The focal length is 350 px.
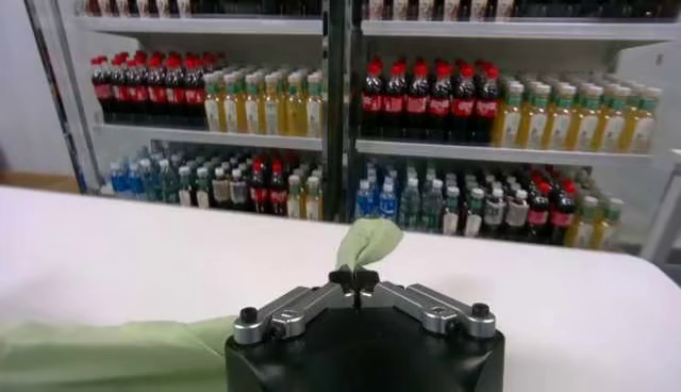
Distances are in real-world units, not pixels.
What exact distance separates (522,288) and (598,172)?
3.983 ft

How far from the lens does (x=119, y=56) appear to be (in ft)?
4.20

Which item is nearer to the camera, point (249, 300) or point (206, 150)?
point (249, 300)

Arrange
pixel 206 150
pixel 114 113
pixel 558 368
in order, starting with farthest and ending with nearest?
pixel 206 150 > pixel 114 113 > pixel 558 368

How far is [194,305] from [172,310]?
0.02 meters

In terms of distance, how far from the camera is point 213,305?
328 mm

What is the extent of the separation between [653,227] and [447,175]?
1.938ft

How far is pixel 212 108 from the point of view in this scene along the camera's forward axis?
4.000 feet

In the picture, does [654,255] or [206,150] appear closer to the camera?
[654,255]

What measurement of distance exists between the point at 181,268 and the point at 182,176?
1056 millimetres

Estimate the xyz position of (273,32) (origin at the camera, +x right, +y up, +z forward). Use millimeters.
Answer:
(-220, 523, 1095)

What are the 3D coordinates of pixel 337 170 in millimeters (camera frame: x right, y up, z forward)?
(-22, 95, 1141)

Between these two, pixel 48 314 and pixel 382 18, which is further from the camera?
pixel 382 18

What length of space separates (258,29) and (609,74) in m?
1.23

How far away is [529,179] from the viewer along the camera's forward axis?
3.959ft

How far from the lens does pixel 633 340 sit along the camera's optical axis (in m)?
0.30

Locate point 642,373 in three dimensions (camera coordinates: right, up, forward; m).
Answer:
(0.229, -0.133, 0.269)

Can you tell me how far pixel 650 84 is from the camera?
107.0cm

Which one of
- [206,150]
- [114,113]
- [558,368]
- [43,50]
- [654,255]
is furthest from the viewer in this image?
[206,150]

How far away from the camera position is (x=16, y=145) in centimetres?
221.0

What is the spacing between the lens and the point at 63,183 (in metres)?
2.25

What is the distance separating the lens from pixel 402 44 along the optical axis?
1294 millimetres

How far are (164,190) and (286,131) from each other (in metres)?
0.55
